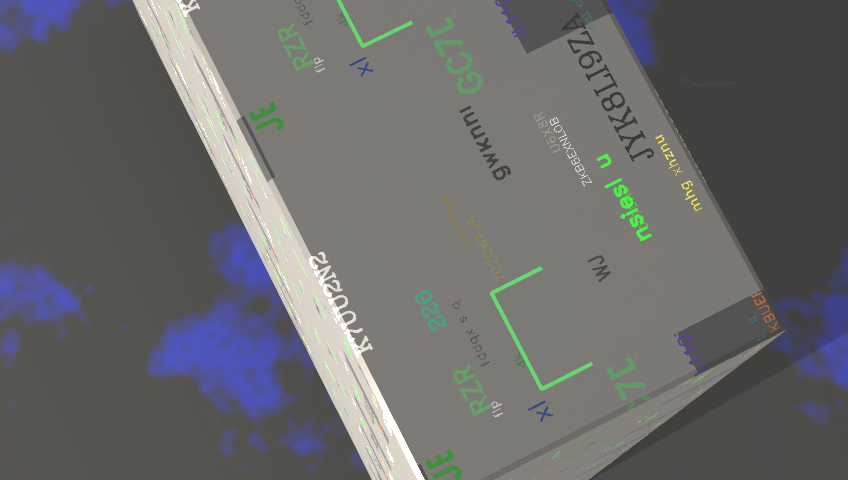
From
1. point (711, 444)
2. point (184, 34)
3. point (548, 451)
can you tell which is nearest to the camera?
point (548, 451)

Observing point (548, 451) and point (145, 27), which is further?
point (145, 27)

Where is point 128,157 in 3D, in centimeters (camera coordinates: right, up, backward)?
(-8.9, 2.5, -58.3)

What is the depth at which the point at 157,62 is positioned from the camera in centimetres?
58.9

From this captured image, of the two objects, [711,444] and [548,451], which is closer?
[548,451]

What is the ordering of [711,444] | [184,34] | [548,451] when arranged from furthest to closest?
1. [711,444]
2. [184,34]
3. [548,451]

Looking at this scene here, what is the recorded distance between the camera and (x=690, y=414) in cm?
57.0

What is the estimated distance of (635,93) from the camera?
26.4 cm

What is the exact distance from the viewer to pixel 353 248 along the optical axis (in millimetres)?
259

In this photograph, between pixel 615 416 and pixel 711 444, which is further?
pixel 711 444

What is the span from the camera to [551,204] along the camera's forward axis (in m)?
0.261

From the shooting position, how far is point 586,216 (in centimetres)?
26.0

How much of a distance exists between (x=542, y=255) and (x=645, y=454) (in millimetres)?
318

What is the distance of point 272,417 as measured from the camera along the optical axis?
1.865ft

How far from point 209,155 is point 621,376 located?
13.39 inches

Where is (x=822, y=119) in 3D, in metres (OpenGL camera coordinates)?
(0.121, 0.037, -0.588)

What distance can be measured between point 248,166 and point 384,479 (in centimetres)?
13.6

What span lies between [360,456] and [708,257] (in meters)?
0.312

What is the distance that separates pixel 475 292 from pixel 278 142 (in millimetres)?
34

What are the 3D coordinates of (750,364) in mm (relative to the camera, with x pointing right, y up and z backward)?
(97, -37, -573)

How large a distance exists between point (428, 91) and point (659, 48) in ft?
1.108

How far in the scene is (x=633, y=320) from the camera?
0.258 meters

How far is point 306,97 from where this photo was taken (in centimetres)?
26.3
